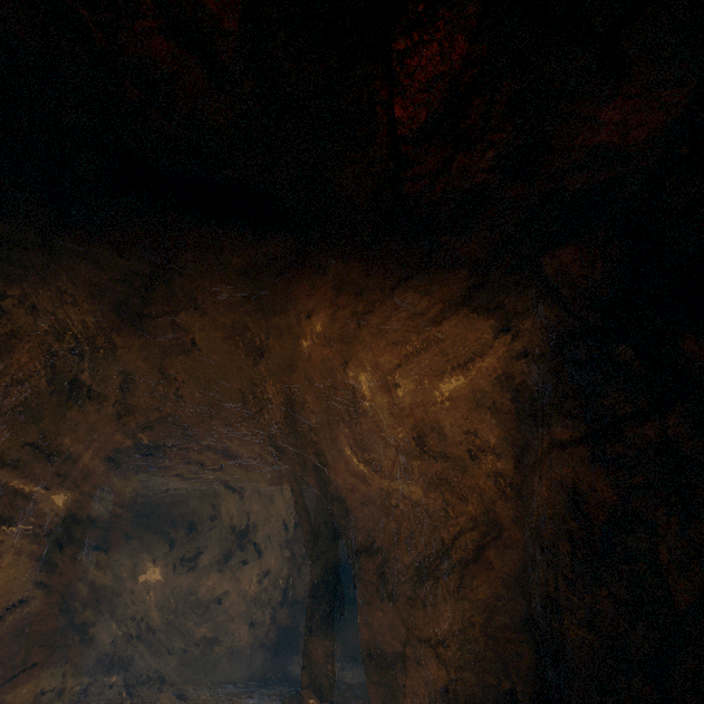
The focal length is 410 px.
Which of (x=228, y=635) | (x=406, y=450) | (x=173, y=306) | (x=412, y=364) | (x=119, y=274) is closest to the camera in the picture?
(x=119, y=274)

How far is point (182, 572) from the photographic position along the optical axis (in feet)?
34.2

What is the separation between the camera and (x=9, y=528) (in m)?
5.10

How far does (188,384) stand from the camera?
5.63m

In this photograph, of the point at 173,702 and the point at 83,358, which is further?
the point at 173,702

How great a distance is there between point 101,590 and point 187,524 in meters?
2.78

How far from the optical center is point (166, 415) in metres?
6.24

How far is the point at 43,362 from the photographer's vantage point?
15.9 ft

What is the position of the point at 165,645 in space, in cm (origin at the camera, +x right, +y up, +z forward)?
(-456, -716, 964)

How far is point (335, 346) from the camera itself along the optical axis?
456cm

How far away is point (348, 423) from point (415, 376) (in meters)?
1.87

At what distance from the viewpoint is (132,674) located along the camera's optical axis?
9316mm

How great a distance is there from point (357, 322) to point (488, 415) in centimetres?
171

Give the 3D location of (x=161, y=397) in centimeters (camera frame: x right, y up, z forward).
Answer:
(-271, -65, 580)

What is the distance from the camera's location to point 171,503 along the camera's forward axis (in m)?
11.3

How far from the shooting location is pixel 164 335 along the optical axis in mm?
4491

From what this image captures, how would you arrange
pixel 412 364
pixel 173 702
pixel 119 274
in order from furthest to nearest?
pixel 173 702, pixel 412 364, pixel 119 274

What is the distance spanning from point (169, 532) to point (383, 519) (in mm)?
7874

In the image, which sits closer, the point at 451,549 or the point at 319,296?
the point at 319,296

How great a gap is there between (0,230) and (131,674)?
10.8 metres

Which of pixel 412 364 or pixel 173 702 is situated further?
pixel 173 702

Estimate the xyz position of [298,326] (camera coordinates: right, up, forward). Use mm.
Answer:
(-554, 264, 4318)

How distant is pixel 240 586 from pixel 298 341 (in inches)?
368
